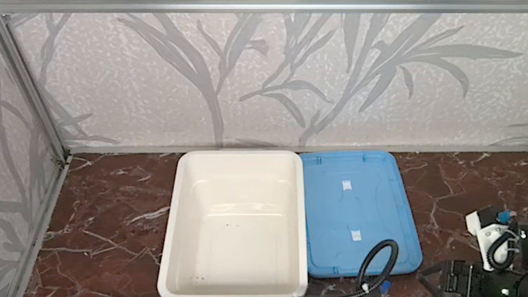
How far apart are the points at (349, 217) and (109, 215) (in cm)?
52.3
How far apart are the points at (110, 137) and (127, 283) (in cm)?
41.2
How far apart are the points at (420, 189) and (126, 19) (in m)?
0.728
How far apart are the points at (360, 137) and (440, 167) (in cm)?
20.3
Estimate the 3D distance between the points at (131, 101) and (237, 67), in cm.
26.6
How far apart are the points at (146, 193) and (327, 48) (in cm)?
51.0
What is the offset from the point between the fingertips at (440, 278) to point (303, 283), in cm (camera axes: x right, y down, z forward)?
-21.4, 0.9, 1.0
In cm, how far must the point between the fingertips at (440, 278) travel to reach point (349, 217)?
32.6
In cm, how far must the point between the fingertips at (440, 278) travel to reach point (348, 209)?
35.0
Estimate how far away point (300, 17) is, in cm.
101.7
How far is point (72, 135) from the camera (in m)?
1.242
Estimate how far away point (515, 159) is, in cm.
122.5
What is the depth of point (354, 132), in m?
1.246
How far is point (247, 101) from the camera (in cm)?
117.7
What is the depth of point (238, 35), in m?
1.049
